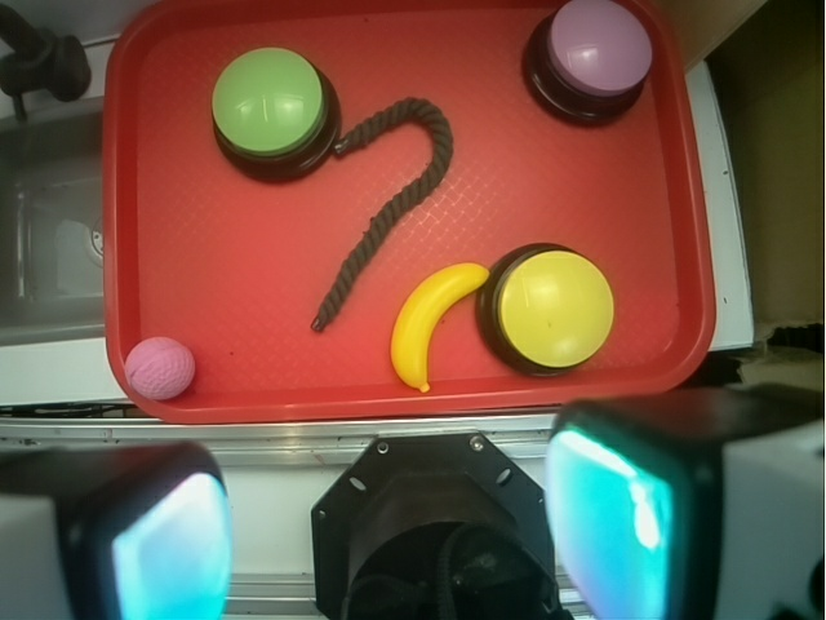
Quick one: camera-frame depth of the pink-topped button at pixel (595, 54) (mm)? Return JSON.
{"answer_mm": 266}
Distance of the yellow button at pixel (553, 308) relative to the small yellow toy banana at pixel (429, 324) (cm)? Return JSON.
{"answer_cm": 7.6}
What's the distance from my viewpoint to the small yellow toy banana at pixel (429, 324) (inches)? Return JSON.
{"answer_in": 10.6}
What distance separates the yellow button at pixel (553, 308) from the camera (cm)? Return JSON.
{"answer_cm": 25.4}
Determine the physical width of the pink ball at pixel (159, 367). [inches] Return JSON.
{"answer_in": 1.6}
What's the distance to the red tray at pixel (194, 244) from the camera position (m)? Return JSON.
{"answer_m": 0.285}
